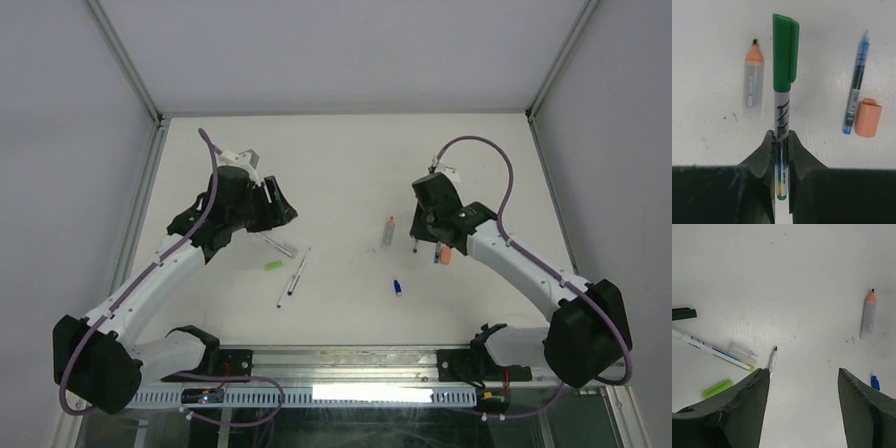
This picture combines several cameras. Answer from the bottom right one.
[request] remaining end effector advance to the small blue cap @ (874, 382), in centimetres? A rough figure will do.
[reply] 13 centimetres.
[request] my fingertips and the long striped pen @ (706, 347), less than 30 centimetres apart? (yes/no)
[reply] Yes.
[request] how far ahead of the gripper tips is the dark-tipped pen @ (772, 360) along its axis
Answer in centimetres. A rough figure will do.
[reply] 10 centimetres.
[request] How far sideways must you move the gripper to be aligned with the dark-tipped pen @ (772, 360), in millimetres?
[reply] Left by 47 millimetres.
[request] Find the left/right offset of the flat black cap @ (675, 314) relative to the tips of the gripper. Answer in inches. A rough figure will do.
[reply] Left by 6 inches.
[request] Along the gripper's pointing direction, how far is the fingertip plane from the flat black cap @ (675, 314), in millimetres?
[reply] 96 millimetres.
